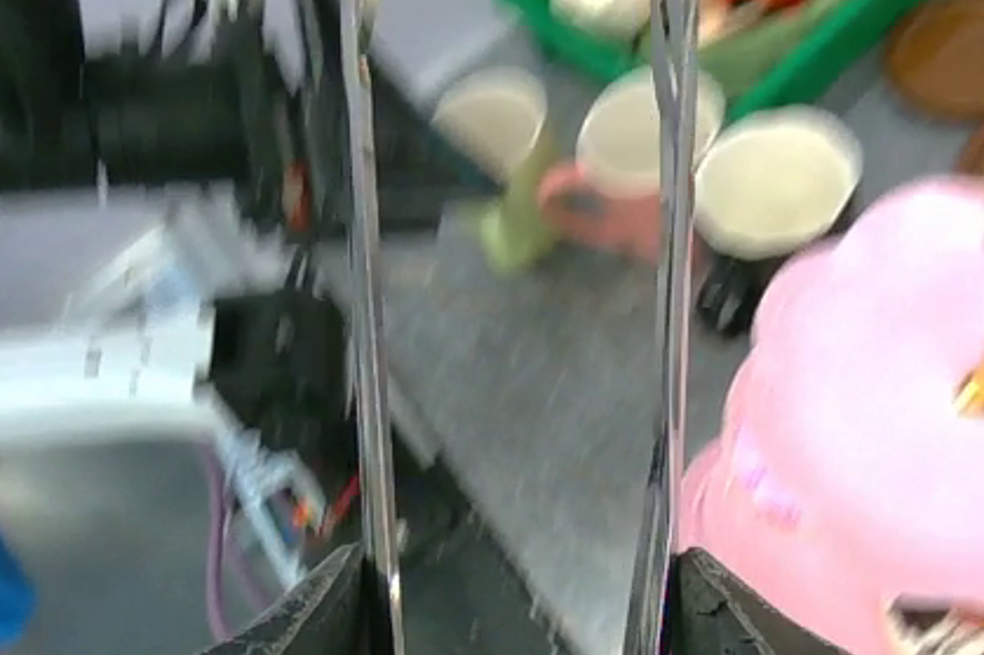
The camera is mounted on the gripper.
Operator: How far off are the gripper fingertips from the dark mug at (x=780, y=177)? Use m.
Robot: 0.418 m
